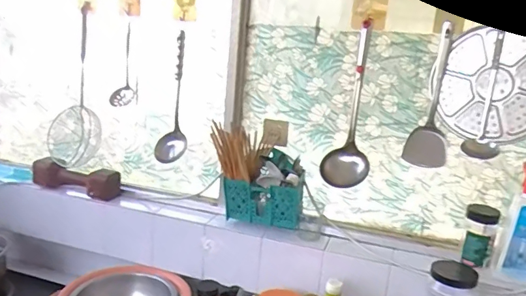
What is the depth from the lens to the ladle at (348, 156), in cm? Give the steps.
Edge pixels: (363, 21), (361, 182)
Real span across the view ≈ 35.8 cm
Span in pixels = sqrt((363 - 361)^2 + (182 - 21)^2) = 161 px
Focal length ≈ 450 px
Distance from the camera = focal length * real span / span in pixels = 450 * 35.8 / 161 = 100.1 cm
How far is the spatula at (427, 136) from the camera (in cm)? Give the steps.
Edge pixels: (446, 20), (436, 168)
Real span across the view ≈ 32.0 cm
Span in pixels = sqrt((446 - 436)^2 + (168 - 20)^2) = 148 px
Distance from the camera = focal length * real span / span in pixels = 450 * 32.0 / 148 = 97.3 cm
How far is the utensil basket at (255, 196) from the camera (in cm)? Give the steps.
Edge pixels: (222, 187), (303, 187)
Real span across the view ≈ 19.2 cm
Span in pixels = 303 - 222 = 81 px
Distance from the camera = focal length * real span / span in pixels = 450 * 19.2 / 81 = 106.7 cm
